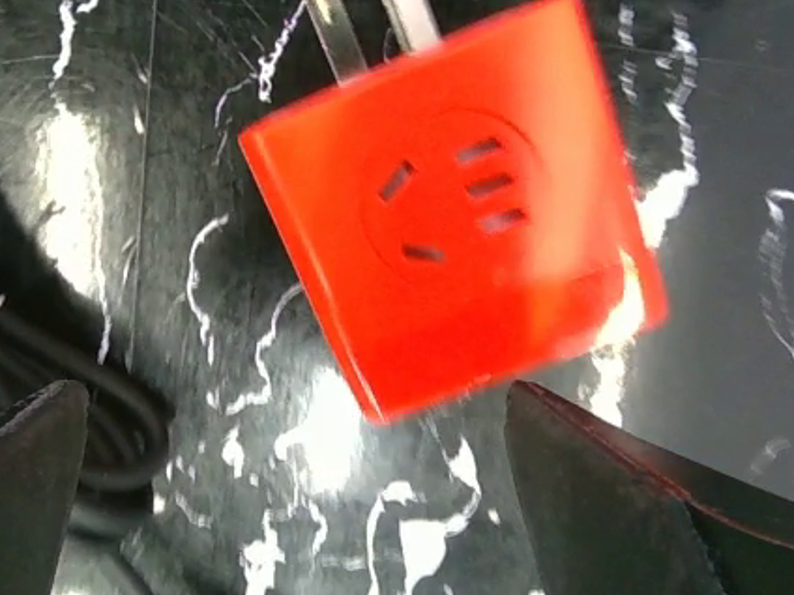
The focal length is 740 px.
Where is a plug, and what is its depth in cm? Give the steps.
Location: (450, 193)
Edges: (276, 223), (610, 107)
Size in pixels = √((610 - 276)² + (223 - 107)²) = 354 px
Actual size ≈ 5.8 cm
Distance = focal length × actual size / size in pixels = 740 × 5.8 / 354 = 12.1 cm
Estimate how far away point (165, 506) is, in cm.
21.5
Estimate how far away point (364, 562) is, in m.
0.218
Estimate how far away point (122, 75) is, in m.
0.178
